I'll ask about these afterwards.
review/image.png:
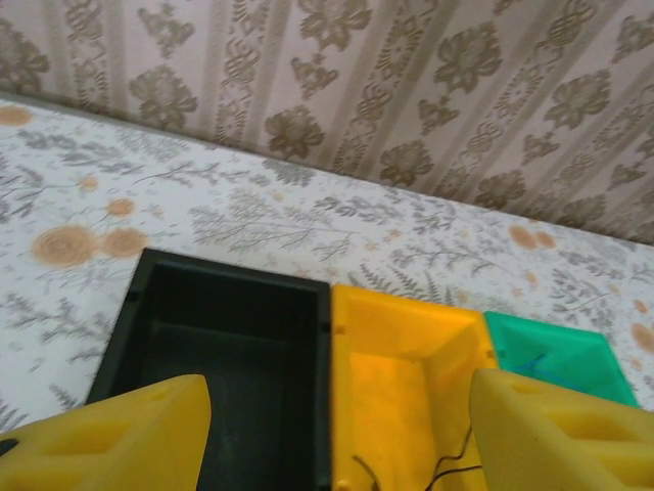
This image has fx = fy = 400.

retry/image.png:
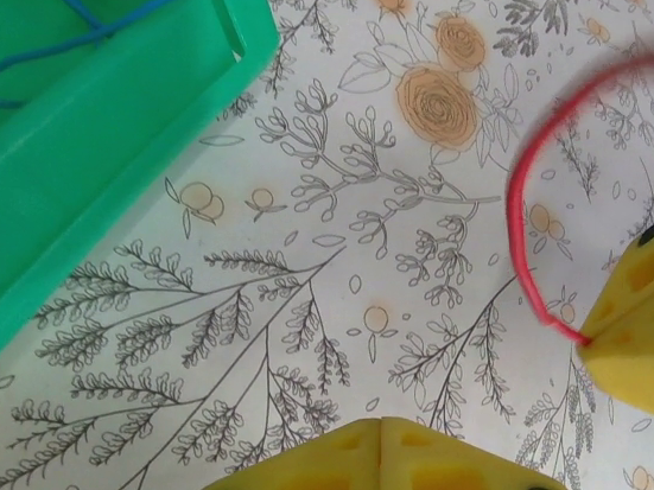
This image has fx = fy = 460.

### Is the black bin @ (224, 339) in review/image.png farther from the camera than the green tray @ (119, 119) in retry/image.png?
yes

